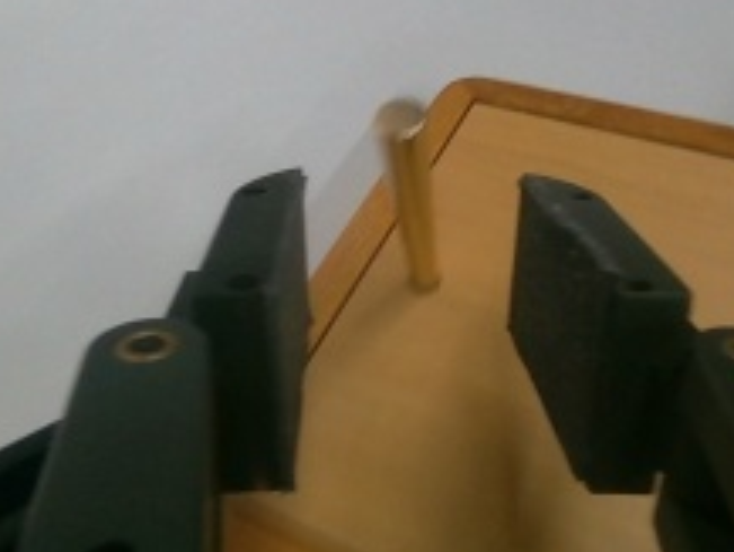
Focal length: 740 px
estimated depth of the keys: not visible
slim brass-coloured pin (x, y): 414,201
